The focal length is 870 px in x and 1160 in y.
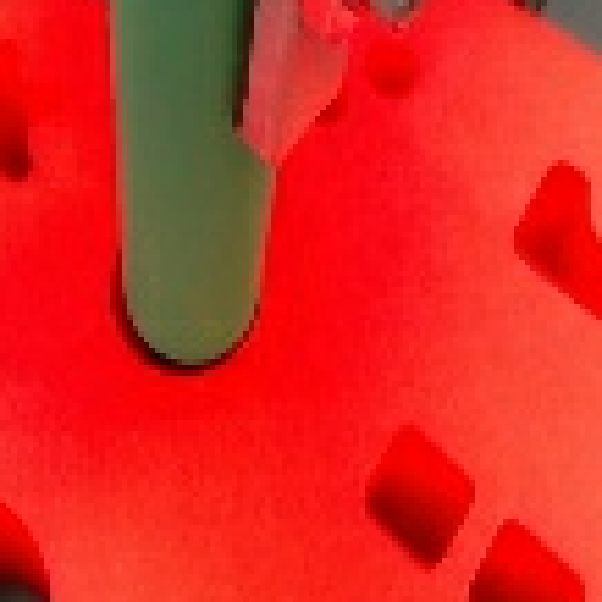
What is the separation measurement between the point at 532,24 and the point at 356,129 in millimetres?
58

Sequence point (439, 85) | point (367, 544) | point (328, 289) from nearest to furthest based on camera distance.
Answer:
1. point (367, 544)
2. point (328, 289)
3. point (439, 85)

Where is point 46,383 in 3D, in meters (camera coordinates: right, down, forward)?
(-0.057, 0.014, 0.190)

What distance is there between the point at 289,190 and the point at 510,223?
53mm

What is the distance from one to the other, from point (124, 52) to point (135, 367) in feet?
0.236

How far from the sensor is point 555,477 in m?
0.196

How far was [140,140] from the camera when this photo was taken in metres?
0.146

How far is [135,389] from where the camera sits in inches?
7.56

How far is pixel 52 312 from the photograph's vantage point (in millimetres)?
197

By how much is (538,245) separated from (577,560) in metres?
0.072

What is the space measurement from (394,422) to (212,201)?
64 millimetres

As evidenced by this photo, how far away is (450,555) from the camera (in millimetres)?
187

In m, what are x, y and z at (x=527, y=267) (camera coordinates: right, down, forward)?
(0.052, -0.006, 0.215)

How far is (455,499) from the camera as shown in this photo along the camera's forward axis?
0.647 ft

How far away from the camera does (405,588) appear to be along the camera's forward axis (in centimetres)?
18.3

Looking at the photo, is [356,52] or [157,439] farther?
[356,52]

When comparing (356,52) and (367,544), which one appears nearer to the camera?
(367,544)

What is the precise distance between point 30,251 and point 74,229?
0.038 ft

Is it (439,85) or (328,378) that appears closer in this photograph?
(328,378)

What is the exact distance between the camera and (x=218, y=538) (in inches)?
7.16

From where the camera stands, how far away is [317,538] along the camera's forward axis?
0.184 m

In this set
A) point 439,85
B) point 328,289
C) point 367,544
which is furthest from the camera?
point 439,85

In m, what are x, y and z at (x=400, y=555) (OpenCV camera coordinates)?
(0.019, 0.038, 0.185)
